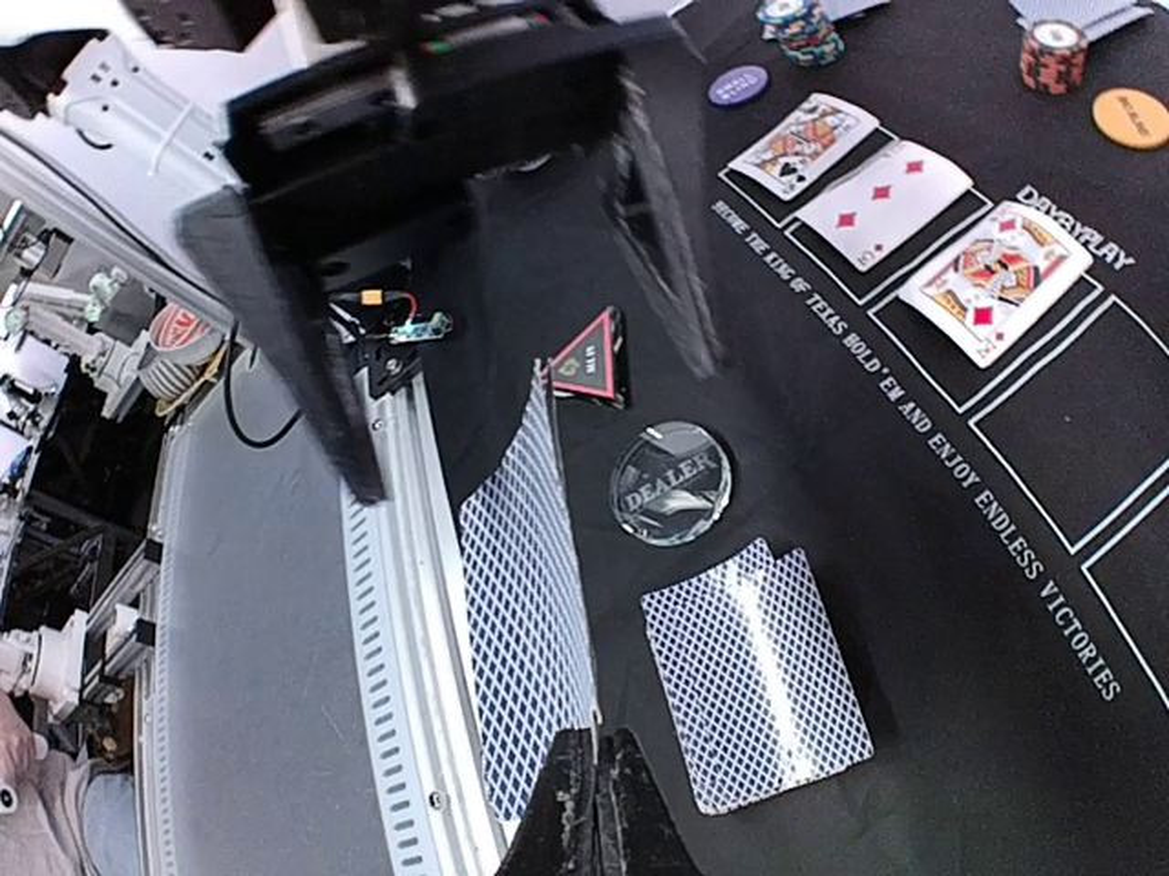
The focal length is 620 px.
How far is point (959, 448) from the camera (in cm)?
22.4
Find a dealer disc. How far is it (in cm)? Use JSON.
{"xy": [671, 482], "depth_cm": 28.9}
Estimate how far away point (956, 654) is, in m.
0.19
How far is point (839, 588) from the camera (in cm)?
23.1
